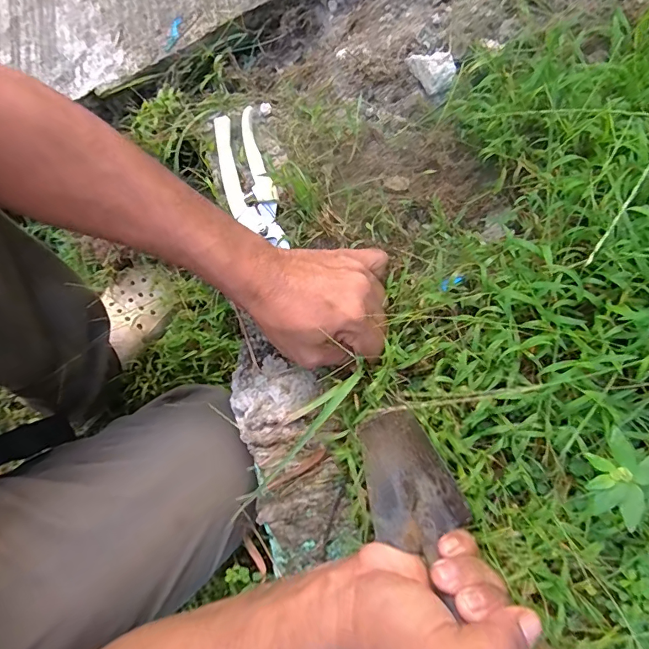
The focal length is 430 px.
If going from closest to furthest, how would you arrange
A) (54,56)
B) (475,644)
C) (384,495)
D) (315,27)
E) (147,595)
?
(475,644), (384,495), (147,595), (315,27), (54,56)

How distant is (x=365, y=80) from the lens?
0.404 meters

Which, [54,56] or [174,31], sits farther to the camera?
[54,56]

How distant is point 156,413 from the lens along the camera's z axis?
430 mm

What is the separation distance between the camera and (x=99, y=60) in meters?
0.491

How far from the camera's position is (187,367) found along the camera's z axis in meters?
0.585

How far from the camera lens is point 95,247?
57.5cm

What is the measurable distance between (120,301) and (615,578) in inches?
23.85

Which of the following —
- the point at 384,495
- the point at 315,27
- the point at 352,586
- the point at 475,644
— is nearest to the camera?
the point at 475,644

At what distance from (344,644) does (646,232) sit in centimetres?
31.2

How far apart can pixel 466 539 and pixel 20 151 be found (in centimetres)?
34.5

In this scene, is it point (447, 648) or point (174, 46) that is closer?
point (447, 648)

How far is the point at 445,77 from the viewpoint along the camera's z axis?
0.375m

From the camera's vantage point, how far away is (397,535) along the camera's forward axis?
0.997ft

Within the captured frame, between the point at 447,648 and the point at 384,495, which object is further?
the point at 384,495

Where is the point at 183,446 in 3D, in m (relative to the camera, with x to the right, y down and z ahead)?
(-0.120, 0.103, 0.387)

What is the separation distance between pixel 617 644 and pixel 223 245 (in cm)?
38.8

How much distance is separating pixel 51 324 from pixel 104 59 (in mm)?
310

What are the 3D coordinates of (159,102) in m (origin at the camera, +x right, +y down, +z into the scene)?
(-0.181, -0.244, 0.467)

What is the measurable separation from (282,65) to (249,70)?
0.125ft

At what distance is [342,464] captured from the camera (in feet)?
1.187

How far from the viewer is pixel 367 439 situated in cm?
35.3

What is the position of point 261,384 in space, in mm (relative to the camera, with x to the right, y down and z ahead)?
(-51, 48, 363)
